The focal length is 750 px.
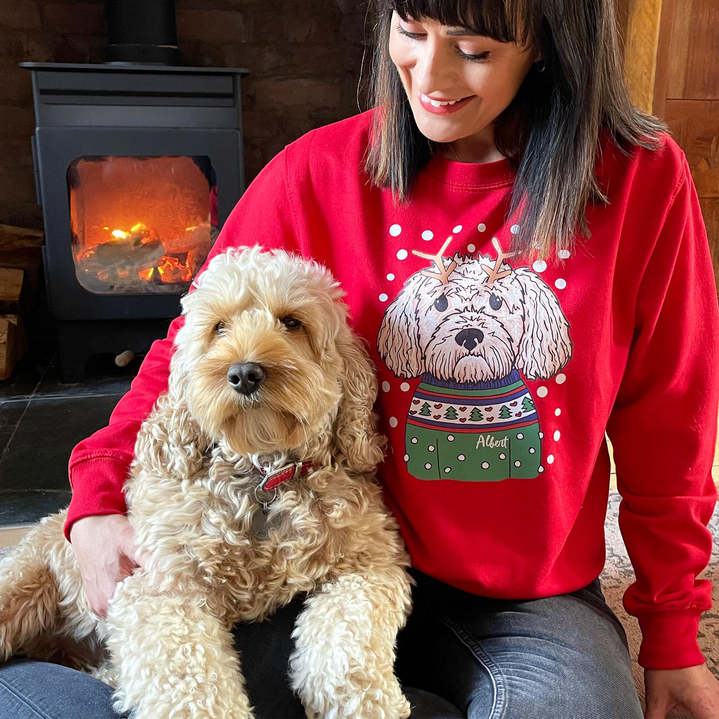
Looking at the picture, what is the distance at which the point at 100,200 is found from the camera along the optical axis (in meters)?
2.91

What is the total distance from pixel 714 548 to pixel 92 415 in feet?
6.66

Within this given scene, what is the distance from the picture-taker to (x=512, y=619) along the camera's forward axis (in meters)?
1.15

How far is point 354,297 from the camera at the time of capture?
1215mm

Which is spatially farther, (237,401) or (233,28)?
(233,28)

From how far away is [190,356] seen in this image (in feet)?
3.61

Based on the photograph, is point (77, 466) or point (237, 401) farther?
point (77, 466)

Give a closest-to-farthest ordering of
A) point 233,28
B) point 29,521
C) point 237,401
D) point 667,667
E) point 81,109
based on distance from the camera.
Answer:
1. point 237,401
2. point 667,667
3. point 29,521
4. point 81,109
5. point 233,28

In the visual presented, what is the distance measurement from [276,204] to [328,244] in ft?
0.36

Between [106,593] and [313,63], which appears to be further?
[313,63]

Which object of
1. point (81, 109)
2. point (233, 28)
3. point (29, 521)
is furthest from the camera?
point (233, 28)

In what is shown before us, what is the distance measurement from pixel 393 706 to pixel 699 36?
92.5 inches

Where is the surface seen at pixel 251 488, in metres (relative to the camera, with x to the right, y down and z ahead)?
(-0.16, 0.19, 1.09)

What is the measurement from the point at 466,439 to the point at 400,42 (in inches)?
22.5

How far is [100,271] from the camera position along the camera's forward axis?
9.65 ft

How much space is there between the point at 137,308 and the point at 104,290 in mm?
168

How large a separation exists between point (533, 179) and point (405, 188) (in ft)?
0.64

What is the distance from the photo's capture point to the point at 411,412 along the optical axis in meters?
1.14

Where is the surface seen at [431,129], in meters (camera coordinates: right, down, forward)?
(0.10, -0.33, 1.08)

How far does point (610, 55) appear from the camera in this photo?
109cm

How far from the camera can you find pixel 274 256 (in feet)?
3.76

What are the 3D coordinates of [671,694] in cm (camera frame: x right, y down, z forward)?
(50, 54, 121)

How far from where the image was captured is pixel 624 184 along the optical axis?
3.62 feet
